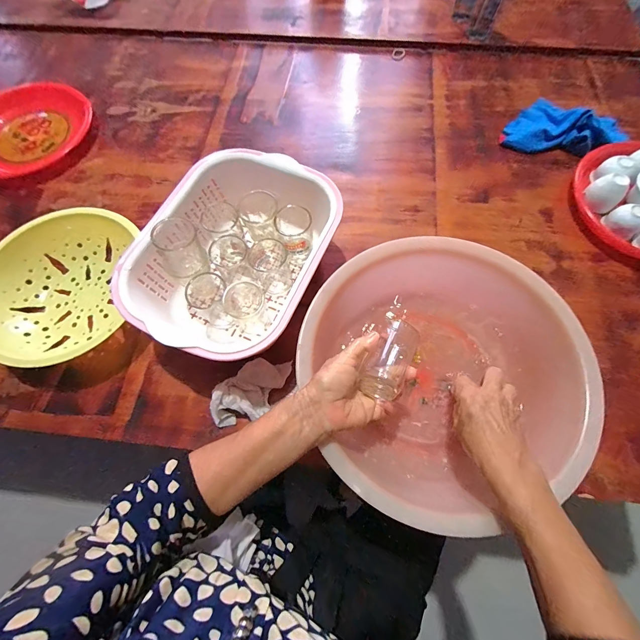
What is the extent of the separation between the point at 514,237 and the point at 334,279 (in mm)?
352

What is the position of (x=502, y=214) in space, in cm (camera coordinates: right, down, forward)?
(32.3, -18.7, 54.9)

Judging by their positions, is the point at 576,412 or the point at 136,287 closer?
the point at 576,412

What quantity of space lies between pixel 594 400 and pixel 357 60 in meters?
0.809

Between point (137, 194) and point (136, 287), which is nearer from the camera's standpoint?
point (136, 287)

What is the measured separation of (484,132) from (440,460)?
0.638 metres

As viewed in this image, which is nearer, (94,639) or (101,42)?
(94,639)

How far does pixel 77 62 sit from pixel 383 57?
0.721 metres

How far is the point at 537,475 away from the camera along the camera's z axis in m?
0.272

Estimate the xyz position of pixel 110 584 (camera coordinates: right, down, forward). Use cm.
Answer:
(-15.1, 19.1, 22.3)

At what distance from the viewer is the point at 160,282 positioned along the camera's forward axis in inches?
17.82

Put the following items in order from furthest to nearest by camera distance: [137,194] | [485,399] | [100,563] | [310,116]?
[310,116], [137,194], [485,399], [100,563]

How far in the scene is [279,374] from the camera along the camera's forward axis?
0.451m

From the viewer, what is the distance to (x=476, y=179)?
1.920 feet

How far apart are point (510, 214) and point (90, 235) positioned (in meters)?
0.727

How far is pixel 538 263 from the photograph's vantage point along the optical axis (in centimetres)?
51.4

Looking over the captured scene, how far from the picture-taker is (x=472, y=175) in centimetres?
58.8

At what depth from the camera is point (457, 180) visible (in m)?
0.583

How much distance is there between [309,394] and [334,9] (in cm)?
98.4

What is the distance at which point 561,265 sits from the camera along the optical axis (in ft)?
1.679

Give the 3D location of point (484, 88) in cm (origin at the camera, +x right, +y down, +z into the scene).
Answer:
(36.4, -51.3, 68.4)

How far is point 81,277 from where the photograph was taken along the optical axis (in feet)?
1.732

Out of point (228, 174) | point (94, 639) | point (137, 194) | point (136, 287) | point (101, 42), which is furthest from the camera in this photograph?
point (101, 42)
